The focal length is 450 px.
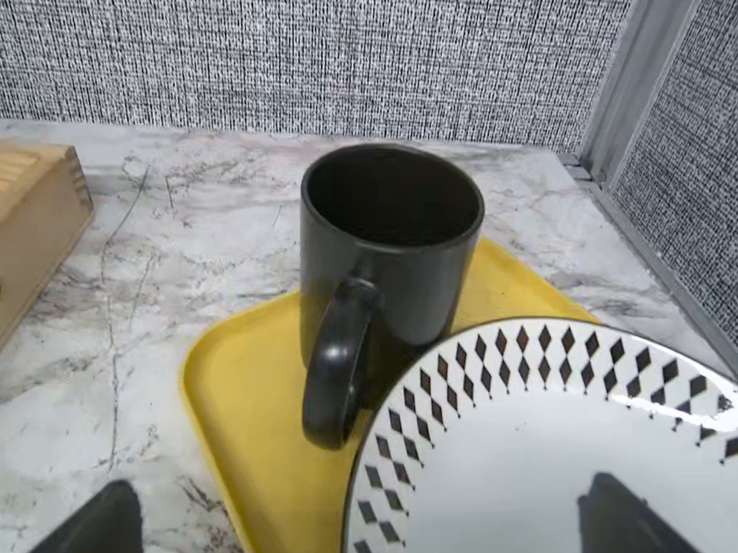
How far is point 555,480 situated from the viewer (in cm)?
19.7

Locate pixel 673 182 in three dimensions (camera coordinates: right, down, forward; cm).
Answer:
(28.5, -8.4, 42.5)

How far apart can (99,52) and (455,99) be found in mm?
334

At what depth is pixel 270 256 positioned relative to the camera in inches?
12.20

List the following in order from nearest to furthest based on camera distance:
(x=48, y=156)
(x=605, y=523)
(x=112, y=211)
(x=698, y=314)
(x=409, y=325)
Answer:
(x=605, y=523) → (x=409, y=325) → (x=48, y=156) → (x=112, y=211) → (x=698, y=314)

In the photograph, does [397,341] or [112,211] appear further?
[112,211]

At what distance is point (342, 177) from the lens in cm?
21.8

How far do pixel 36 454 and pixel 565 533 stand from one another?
221 millimetres

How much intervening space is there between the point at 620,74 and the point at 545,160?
9.5 centimetres

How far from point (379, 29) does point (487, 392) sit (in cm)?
31.3

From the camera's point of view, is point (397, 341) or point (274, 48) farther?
point (274, 48)

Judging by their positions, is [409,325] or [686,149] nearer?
[409,325]

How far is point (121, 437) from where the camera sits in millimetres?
204

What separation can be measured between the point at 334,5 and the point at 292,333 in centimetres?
27.8

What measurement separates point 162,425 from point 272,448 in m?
0.054

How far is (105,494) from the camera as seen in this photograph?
10.0cm

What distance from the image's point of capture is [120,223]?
0.322 m

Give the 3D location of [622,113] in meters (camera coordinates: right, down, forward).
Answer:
(0.243, -0.147, 0.432)

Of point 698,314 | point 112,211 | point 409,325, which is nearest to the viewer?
point 409,325

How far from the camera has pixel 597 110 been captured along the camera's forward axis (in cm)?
43.6

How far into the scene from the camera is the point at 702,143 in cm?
39.6

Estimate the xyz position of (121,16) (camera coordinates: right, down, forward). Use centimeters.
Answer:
(-22.0, -21.6, 38.5)

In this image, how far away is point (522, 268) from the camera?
0.305 m
